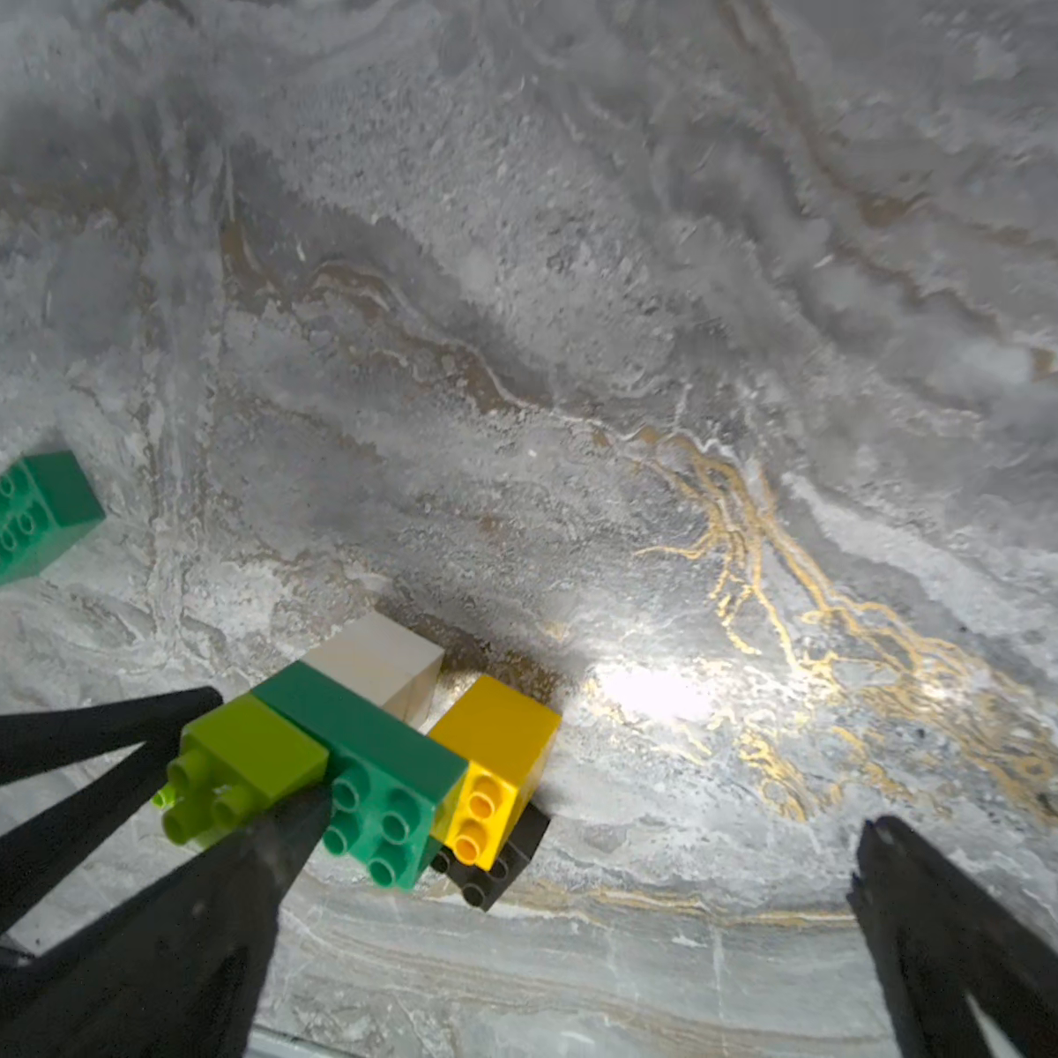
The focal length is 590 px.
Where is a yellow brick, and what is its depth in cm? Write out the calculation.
Location: (496, 725)
Edge pixels: (439, 837), (519, 693)
Apparent span = √((519 − 439)² + (837 − 693)²) = 165 px
Real span ≈ 4.8 cm
Depth = focal length × real span / apparent span = 590 × 4.8 / 165 = 17.2 cm
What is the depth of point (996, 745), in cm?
16.2
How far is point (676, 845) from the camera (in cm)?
20.1
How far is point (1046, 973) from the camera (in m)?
0.064
